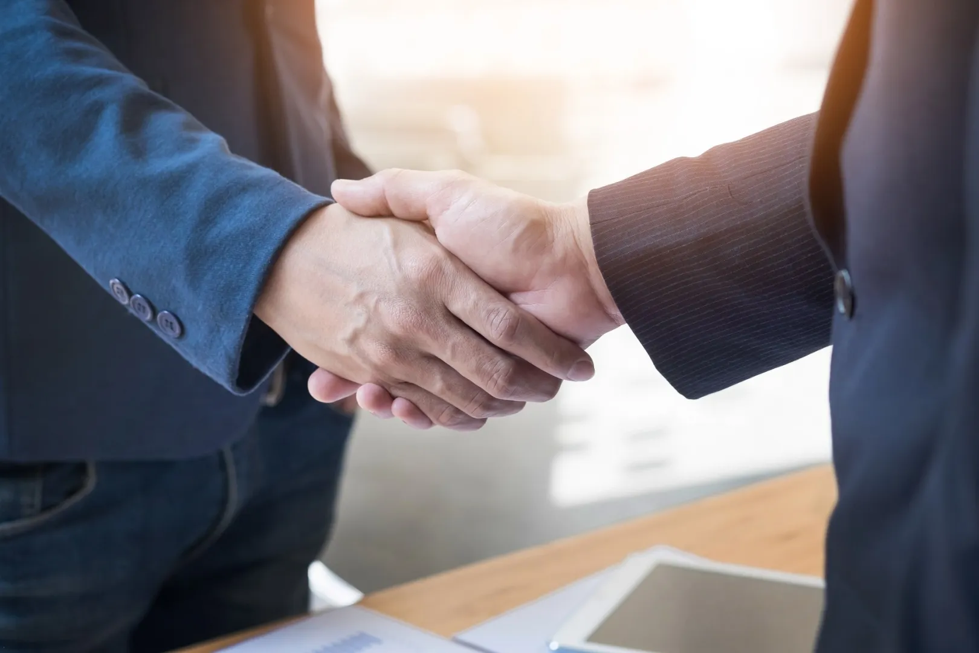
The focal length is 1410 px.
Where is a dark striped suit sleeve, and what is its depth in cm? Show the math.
Pixel: (718, 259)
Edges: (708, 393), (727, 144)
Apparent size = sqrt((727 - 708)**2 + (393 - 144)**2) = 250 px
Real size ~ 13.0 cm
Depth = focal length * real size / apparent size = 1410 * 13.0 / 250 = 73.3 cm
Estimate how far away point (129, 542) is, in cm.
81.9
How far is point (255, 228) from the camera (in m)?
0.722
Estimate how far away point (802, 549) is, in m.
0.888
